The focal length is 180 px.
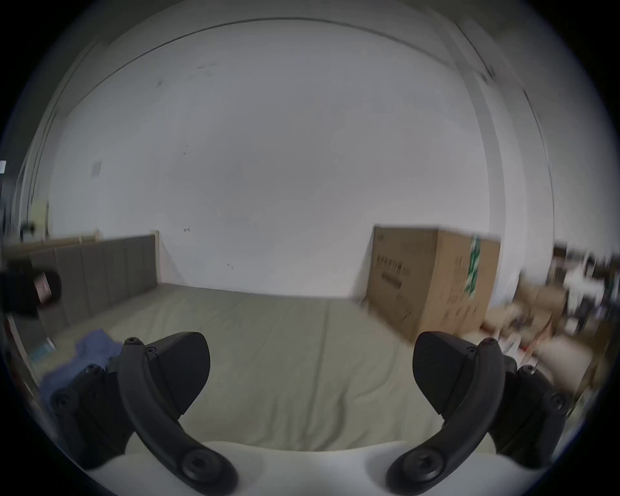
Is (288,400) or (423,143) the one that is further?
(423,143)

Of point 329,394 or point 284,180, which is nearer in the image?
point 329,394

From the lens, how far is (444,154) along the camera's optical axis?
3.622ft

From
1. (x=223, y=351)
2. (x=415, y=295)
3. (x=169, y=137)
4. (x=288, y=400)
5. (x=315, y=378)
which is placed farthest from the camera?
(x=169, y=137)

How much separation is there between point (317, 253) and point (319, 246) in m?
0.05

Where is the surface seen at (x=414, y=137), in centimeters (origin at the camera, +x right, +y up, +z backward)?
(79.5, 84.6, -107.9)

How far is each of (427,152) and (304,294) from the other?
141.2 centimetres

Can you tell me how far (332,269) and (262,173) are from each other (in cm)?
77.2

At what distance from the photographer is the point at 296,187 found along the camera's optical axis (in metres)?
1.11

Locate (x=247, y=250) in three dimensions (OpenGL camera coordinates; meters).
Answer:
(-0.397, -0.011, -1.129)

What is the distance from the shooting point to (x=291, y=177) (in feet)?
3.60

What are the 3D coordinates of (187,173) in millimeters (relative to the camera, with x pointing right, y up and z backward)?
(-853, 521, -1026)

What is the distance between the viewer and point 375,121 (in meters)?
1.06

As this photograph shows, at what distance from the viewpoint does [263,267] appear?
3.773ft

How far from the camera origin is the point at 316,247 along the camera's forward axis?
1169mm

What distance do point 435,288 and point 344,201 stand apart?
763mm

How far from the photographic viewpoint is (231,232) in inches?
43.59

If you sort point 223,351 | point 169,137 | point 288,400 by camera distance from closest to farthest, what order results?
point 288,400
point 223,351
point 169,137

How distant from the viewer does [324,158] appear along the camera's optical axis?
43.04 inches

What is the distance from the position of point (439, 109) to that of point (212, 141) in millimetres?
1878

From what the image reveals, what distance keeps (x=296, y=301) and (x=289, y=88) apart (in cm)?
148.7

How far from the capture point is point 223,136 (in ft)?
3.33

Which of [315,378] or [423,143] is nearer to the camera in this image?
[315,378]
